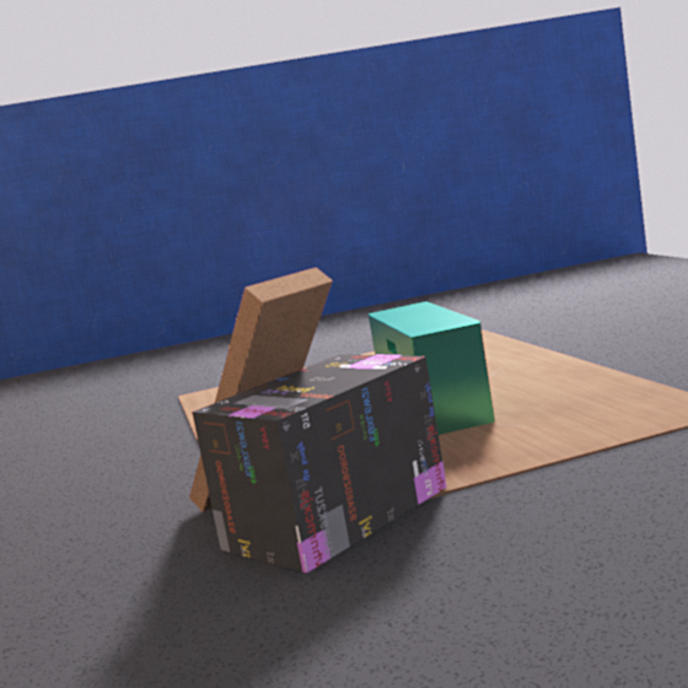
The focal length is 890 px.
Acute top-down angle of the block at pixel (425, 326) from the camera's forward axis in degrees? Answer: 10
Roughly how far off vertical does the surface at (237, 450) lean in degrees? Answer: 0
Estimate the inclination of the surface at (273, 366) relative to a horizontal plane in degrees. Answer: 54
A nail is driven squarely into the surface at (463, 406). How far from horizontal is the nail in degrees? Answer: 0
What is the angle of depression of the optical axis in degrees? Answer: 11
